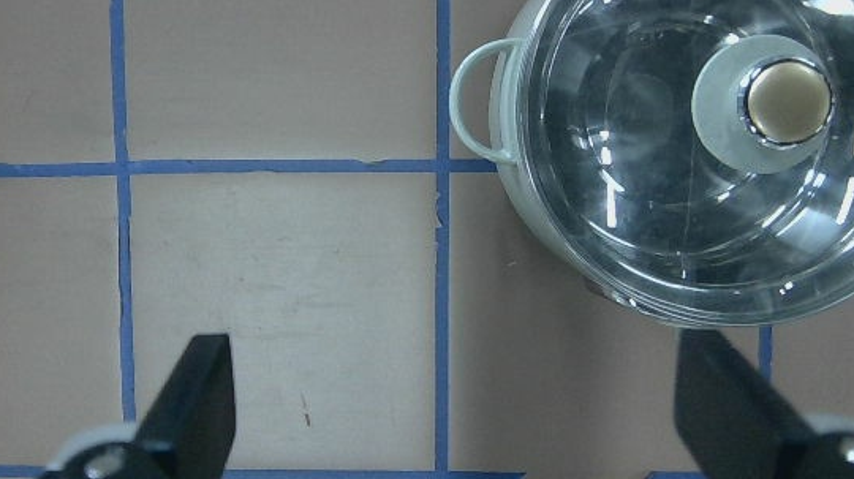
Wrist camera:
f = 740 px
**How wide is the beige knob at (789, 92) where the fingers would close on it?**
37 millimeters

**What's the z-distance of the beige knob at (789, 92) from the camera?**
335 millimeters

